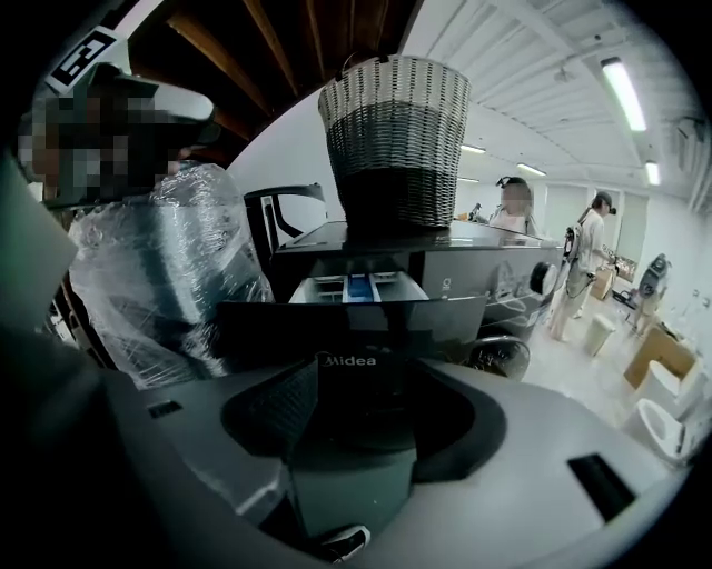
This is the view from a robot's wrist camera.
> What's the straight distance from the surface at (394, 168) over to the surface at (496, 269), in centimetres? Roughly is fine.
29 cm
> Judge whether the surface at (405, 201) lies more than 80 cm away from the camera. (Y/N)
N
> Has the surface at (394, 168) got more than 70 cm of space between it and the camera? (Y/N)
N
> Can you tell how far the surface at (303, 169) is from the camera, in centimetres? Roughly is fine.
133 cm
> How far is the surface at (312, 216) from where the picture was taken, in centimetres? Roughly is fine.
108 cm
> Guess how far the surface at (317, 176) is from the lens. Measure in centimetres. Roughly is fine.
137 cm
